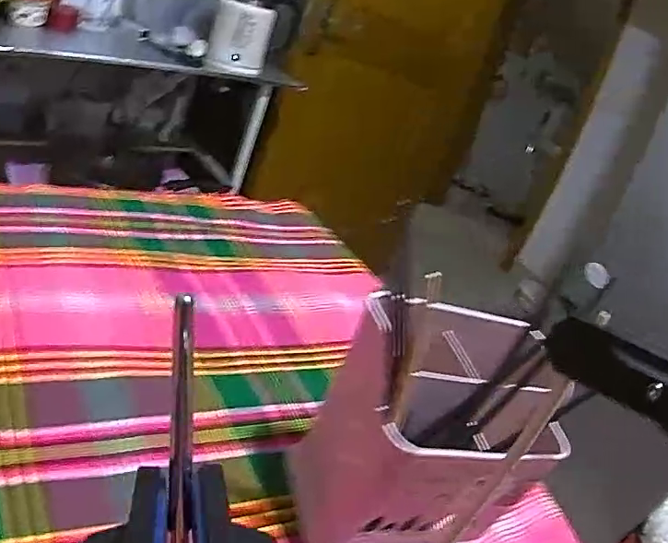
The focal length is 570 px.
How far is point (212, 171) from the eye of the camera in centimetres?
160.9

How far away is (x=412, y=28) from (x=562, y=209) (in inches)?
63.88

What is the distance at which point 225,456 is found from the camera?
0.36 meters

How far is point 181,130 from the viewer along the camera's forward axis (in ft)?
5.55

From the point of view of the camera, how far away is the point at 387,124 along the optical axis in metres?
1.90

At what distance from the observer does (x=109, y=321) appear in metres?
0.41

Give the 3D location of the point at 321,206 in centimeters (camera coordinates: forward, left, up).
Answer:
(193.2, 3.9, 22.1)

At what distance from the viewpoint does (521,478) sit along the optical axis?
1.091 ft

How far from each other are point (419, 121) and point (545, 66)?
226.4cm

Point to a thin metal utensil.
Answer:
(181,367)

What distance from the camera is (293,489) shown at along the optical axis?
36.0 cm

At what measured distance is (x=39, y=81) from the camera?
1.34m

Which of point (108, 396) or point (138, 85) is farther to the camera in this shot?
point (138, 85)

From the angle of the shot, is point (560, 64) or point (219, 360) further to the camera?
point (560, 64)

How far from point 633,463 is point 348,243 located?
1348mm

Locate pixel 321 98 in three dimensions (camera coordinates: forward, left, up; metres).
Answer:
(1.654, 0.019, 0.516)

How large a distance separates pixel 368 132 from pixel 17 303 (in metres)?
1.59

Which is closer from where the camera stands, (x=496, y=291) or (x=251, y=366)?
(x=251, y=366)
